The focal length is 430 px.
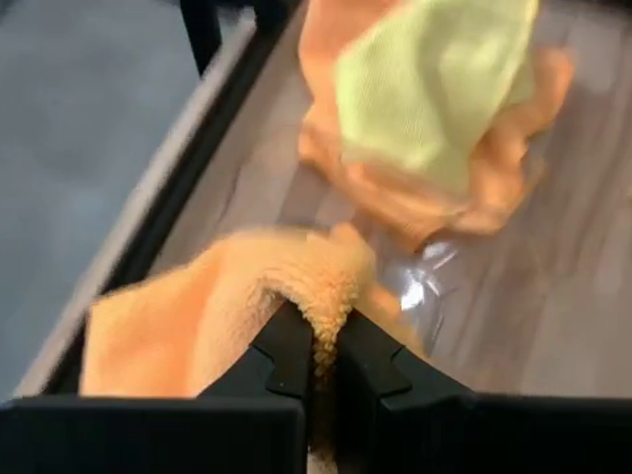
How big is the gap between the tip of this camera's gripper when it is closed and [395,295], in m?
0.210

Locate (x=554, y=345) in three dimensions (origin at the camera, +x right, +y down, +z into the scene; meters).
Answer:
(0.164, 0.075, 0.306)

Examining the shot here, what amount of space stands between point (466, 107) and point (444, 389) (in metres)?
0.278

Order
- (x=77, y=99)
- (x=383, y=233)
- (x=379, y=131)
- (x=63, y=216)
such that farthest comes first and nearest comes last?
(x=77, y=99) > (x=63, y=216) > (x=383, y=233) > (x=379, y=131)

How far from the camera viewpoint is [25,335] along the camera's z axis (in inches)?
42.52

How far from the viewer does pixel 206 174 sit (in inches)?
13.05

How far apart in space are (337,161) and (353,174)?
0.054ft

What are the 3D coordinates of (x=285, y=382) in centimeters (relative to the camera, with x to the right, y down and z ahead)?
(-0.5, 2.1, 6.2)

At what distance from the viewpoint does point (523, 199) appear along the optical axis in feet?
1.105

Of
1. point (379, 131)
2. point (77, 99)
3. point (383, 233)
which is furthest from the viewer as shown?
point (77, 99)

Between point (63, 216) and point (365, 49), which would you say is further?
point (63, 216)

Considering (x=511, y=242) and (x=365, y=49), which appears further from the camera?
(x=511, y=242)

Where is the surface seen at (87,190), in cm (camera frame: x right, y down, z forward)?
(-67.9, -13.9, 121.1)

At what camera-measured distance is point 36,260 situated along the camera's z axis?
3.743ft

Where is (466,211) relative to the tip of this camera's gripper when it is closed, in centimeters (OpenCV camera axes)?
(10.0, -3.7, 18.7)

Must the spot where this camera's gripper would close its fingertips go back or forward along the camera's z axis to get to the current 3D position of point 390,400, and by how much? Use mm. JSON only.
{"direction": "back", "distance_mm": 50}

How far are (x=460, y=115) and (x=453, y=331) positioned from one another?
149 millimetres

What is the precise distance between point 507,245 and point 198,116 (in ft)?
0.841

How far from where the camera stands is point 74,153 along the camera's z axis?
124.5 cm

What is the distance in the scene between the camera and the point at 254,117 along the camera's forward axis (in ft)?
1.139

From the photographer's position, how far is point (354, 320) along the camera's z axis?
0.287ft

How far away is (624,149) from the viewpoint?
1.156 ft

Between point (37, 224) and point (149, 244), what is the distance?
110.4 cm

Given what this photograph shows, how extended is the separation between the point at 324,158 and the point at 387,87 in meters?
0.067

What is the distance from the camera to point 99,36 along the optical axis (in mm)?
1374

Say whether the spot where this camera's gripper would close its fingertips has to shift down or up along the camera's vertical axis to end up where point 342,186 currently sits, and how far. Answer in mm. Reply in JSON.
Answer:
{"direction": "up", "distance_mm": 58}
